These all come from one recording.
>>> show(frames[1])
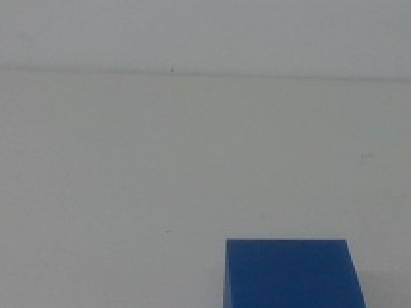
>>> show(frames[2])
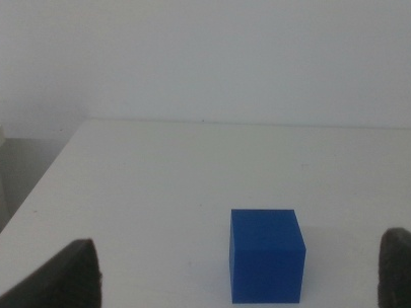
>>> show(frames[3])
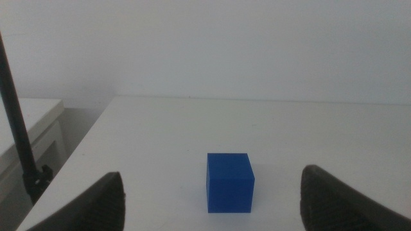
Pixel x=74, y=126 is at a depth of 0.70 m.
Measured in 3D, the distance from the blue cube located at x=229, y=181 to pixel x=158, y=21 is 0.39 m.
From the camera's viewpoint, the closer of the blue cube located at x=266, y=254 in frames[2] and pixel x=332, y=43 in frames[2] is the blue cube located at x=266, y=254 in frames[2].
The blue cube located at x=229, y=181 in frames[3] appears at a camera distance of 0.32 m.
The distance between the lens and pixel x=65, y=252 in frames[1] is 0.45 m.
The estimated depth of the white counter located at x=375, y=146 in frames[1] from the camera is 0.56 m.
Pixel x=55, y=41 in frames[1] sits 0.65 m from the camera.
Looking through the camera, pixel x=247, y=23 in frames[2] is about 0.58 m away.
